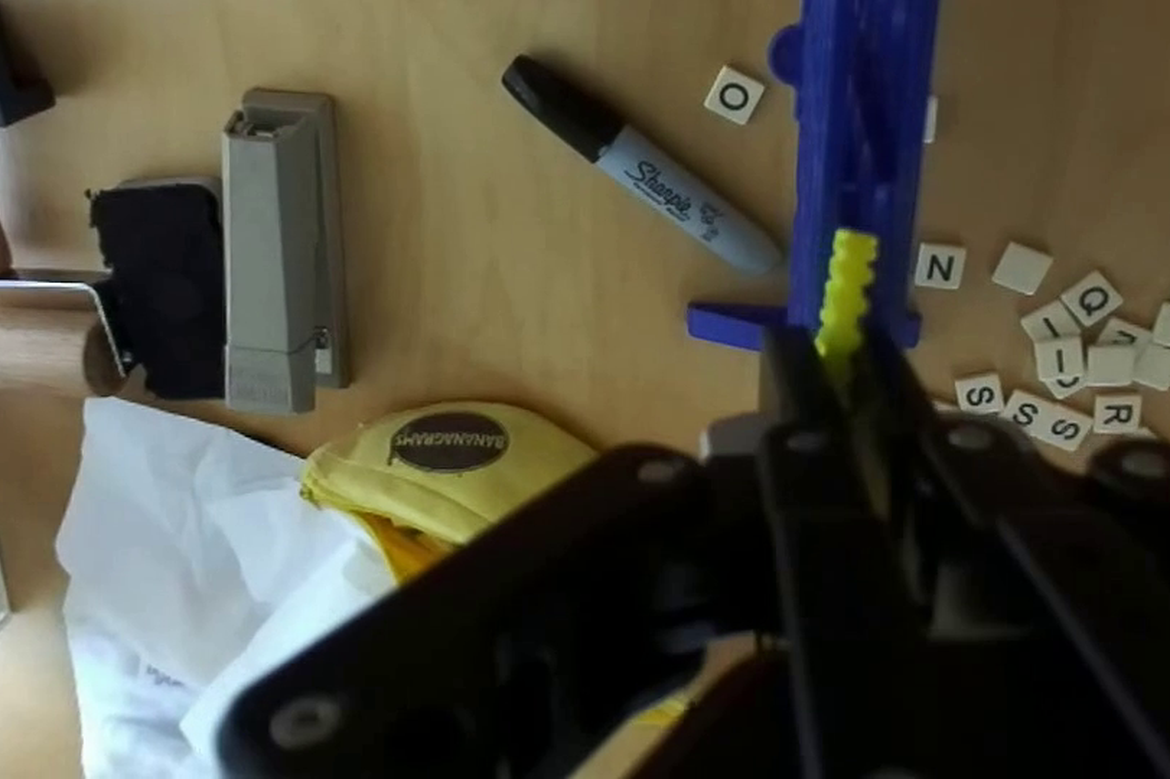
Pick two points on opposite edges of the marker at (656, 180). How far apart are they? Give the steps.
Real span ≈ 13.5 cm
Endpoints: (510, 64), (769, 269)
Span in pixels = sqrt((769 - 510)^2 + (269 - 64)^2) = 330 px
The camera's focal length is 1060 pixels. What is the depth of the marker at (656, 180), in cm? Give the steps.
Distance from the camera = focal length * real span / span in pixels = 1060 * 13.5 / 330 = 43.4 cm
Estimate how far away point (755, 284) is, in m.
0.454
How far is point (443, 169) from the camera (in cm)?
44.9
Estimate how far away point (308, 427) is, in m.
0.503
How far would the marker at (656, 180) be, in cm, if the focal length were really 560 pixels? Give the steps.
Distance from the camera = focal length * real span / span in pixels = 560 * 13.5 / 330 = 22.9 cm
